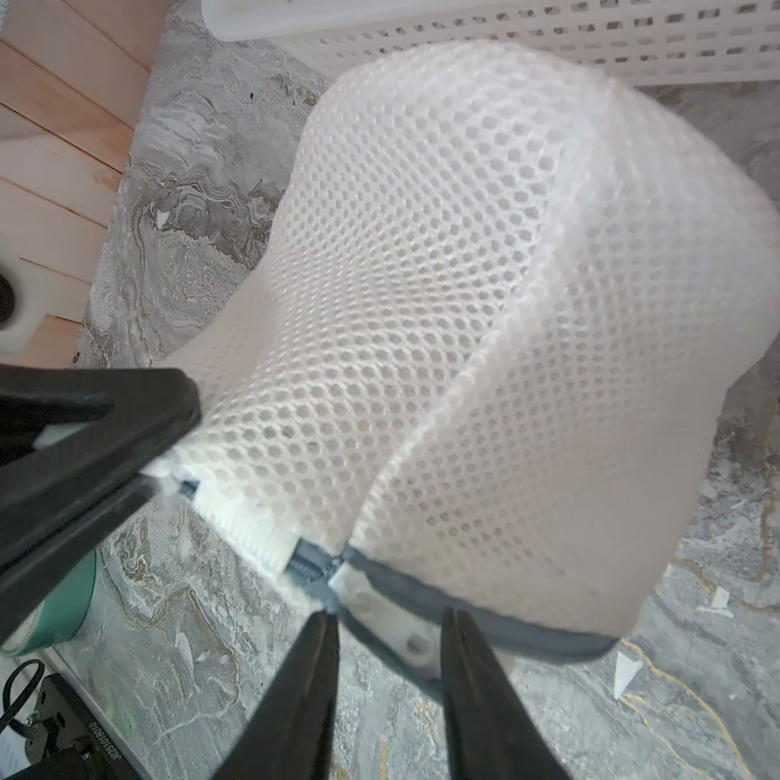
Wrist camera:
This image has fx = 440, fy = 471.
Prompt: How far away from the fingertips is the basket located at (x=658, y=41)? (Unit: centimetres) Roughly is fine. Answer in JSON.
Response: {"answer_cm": 23}

